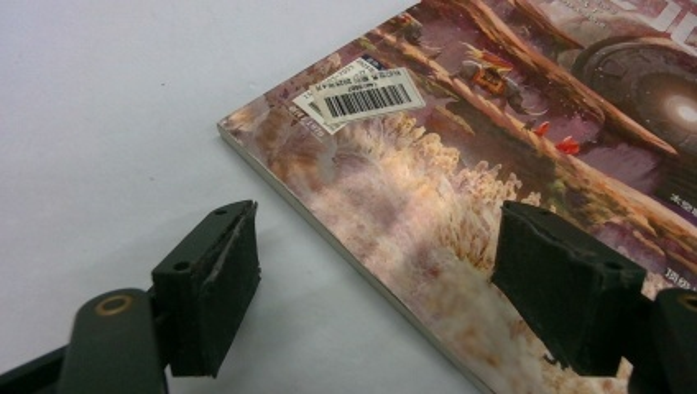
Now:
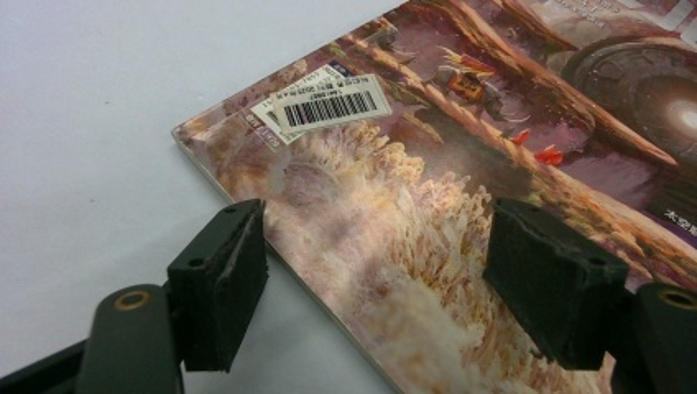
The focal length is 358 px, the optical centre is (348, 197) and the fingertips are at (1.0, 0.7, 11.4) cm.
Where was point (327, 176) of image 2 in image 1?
[373, 165]
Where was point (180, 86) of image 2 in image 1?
[231, 73]
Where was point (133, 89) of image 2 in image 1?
[188, 73]
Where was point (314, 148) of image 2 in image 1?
[358, 138]
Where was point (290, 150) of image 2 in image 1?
[335, 140]
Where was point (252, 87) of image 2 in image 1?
[290, 80]
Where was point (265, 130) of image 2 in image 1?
[309, 120]
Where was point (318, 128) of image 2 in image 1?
[359, 119]
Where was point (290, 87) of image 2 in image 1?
[328, 79]
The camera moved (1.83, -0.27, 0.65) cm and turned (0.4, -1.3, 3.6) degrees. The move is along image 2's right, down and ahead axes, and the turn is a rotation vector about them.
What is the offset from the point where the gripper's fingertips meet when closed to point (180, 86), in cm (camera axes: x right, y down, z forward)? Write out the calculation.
In image 1: (231, 73)
Lens distortion: small
With the camera's turn undone = (231, 73) rotated by (-0.4, 1.3, -3.6) degrees = (233, 84)
Disparity in x = 233 - 180 = 53 px
Pixels from centre = 233 - 348 = -115 px
Depth = (focal length × move right - pixels from centre × move ahead) / disparity = (358 × 1.83 - (-115) × 0.65) / 53 = (655.14 - (-74.75)) / 53 = 729.89 / 53 = 13.8 cm
Right of the camera = (x - centre x) × depth / focal length = (180 - 348) × 13.8 / 358 = -6.5 cm
Down from the camera = (y - centre y) × depth / focal length = (86 - 197) × 13.8 / 358 = -4.3 cm
From the fingertips = (right, down, depth) - fingertips = (-6.5, -4.3, 13.8) - (1.0, 0.7, 11.4) = (-7.5, -5.0, 2.4) cm
Is that point where the fingertips would close? no
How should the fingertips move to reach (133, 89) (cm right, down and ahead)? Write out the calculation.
In image 1: (188, 73)
Lens distortion: small
With the camera's turn undone = (188, 73) rotated by (-0.4, 1.3, -3.6) degrees = (191, 87)
Disparity in x = 191 - 133 = 58 px
Pixels from centre = 191 - 348 = -157 px
Depth = (focal length × move right - pixels from centre × move ahead) / disparity = (358 × 1.83 - (-157) × 0.65) / 58 = (655.14 - (-102.05)) / 58 = 757.19 / 58 = 13.1 cm
Right of the camera = (x - centre x) × depth / focal length = (133 - 348) × 13.1 / 358 = -7.9 cm
Down from the camera = (y - centre y) × depth / focal length = (89 - 197) × 13.1 / 358 = -4.0 cm
From the fingertips = (right, down, depth) - fingertips = (-7.9, -4.0, 13.1) - (1.0, 0.7, 11.4) = (-8.9, -4.7, 1.7) cm
Is that point where the fingertips would close? no
